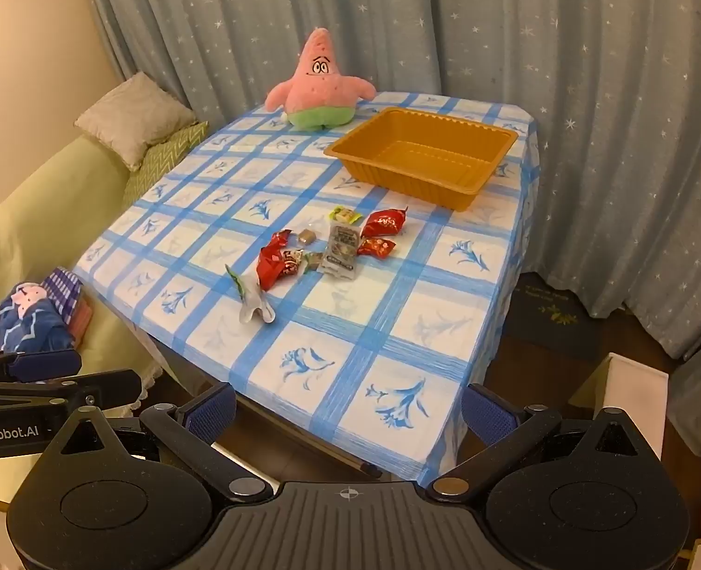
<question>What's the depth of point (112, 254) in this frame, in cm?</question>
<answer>About 60.3 cm.</answer>
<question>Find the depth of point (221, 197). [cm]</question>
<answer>About 64.8 cm.</answer>
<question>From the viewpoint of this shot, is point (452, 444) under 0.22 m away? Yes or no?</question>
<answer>No.</answer>
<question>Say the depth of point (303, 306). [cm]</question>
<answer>About 42.6 cm.</answer>
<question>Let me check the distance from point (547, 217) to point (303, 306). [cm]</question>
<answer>About 101.2 cm.</answer>
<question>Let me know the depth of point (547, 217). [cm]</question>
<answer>About 106.2 cm.</answer>
